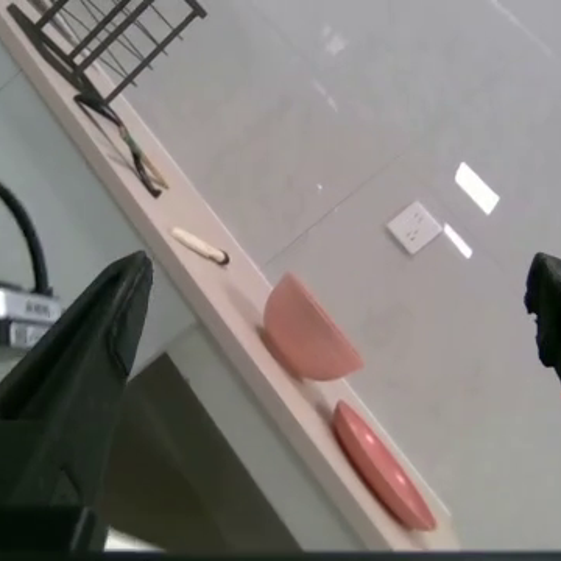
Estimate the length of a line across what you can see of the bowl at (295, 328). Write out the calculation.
Actual size ≈ 12.5 cm
Edges: (268, 296), (337, 378)
Apparent size = sqrt((337 - 268)^2 + (378 - 296)^2) = 107 px
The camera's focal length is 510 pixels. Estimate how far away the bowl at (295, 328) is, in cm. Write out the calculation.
Distance from the camera = focal length * actual size / apparent size = 510 * 12.5 / 107 = 59.6 cm
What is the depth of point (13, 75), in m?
0.618
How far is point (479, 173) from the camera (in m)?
1.055
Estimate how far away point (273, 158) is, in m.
1.180
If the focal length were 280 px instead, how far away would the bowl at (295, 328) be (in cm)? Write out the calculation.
Distance from the camera = focal length * actual size / apparent size = 280 * 12.5 / 107 = 32.7 cm
